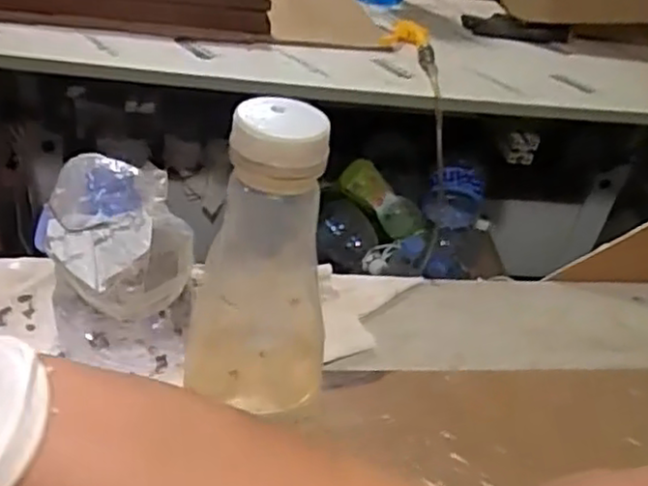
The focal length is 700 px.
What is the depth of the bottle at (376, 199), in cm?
119.1
